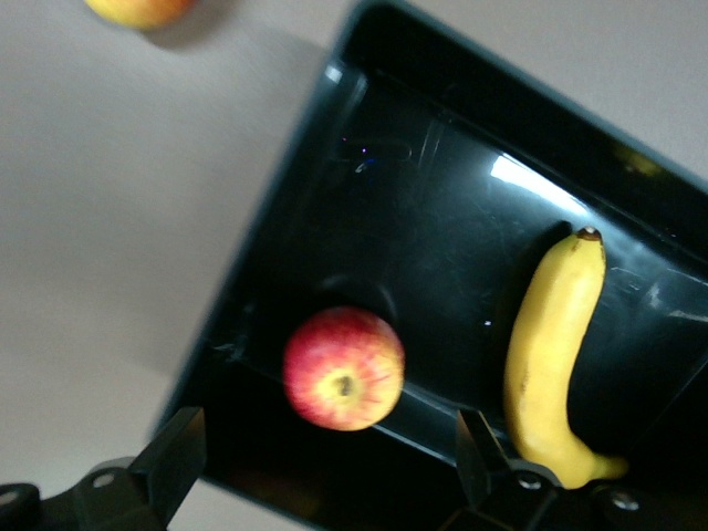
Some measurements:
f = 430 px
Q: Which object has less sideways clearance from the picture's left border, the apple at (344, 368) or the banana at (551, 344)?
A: The apple
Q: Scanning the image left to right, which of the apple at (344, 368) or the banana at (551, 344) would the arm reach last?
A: The banana
